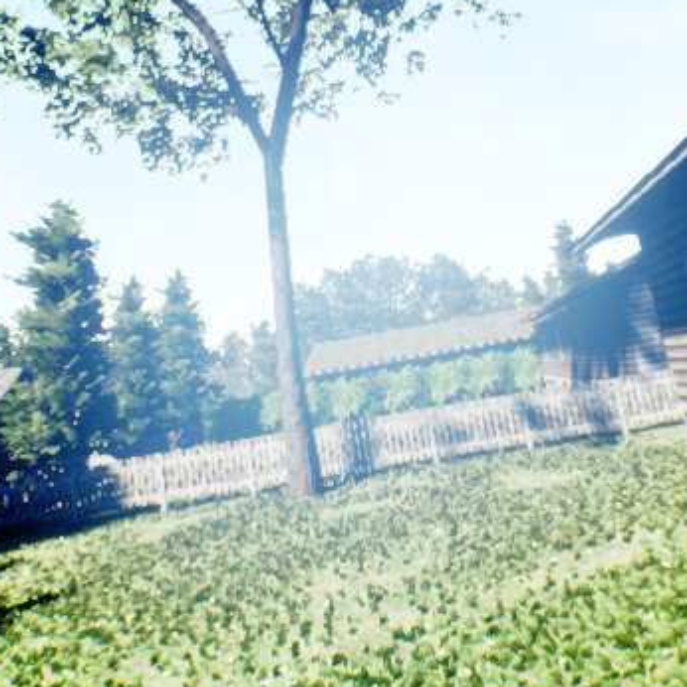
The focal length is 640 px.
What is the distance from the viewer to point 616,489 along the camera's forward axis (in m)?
10.7

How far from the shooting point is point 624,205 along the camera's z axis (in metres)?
9.13

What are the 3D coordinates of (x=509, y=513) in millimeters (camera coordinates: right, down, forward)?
(2625, 2551, 10348)

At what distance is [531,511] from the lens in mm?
10449

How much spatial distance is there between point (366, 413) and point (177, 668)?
36.6m

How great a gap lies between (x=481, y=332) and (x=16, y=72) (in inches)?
1404

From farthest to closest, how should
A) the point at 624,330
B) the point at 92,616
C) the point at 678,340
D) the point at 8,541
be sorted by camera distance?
the point at 624,330, the point at 8,541, the point at 678,340, the point at 92,616

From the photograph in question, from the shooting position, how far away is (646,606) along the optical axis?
19.7ft

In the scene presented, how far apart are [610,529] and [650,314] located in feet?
45.2

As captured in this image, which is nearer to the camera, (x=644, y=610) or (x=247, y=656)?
(x=644, y=610)

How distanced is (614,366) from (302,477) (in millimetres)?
13126

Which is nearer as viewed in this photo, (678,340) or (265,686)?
(265,686)

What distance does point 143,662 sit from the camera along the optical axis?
7204 mm

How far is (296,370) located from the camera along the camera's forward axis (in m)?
16.2

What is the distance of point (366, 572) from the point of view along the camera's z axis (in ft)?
28.8

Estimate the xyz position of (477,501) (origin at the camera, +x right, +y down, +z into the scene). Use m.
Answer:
(2.43, 2.70, 11.83)

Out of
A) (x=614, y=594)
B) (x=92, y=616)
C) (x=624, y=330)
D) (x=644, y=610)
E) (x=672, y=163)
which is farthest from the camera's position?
(x=624, y=330)

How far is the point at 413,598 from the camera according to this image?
7431 mm

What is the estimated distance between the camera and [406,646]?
20.9 ft

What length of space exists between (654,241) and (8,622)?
12.0 metres

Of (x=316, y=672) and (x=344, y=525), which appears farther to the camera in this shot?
(x=344, y=525)

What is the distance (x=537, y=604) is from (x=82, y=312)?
98.0 feet

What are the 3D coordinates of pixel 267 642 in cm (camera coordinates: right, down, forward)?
(-74, 296, 719)
